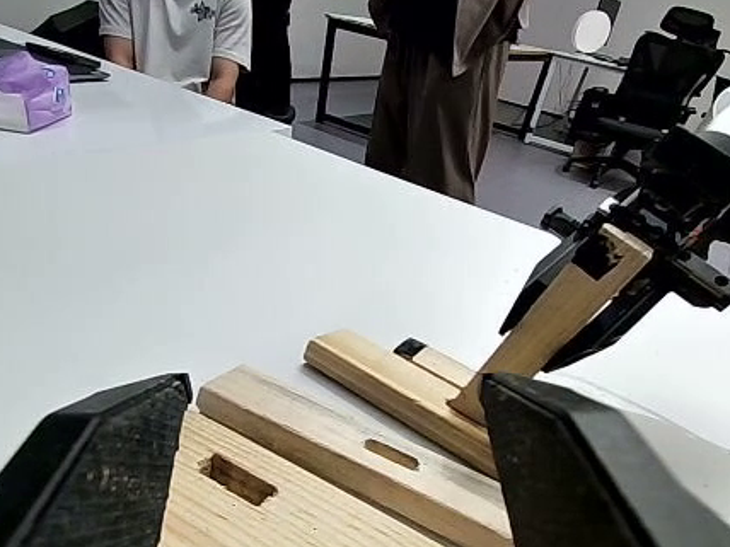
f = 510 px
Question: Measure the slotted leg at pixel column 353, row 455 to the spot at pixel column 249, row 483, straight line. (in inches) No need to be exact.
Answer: 2 inches.

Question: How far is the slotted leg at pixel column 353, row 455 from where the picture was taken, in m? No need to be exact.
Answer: 0.24 meters.

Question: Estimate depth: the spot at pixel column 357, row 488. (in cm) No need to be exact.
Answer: 24 centimeters.

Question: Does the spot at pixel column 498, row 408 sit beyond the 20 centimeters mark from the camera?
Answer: Nope.

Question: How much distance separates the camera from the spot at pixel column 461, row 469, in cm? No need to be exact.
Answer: 26 centimeters.

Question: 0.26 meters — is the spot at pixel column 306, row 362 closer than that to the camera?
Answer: Nope.

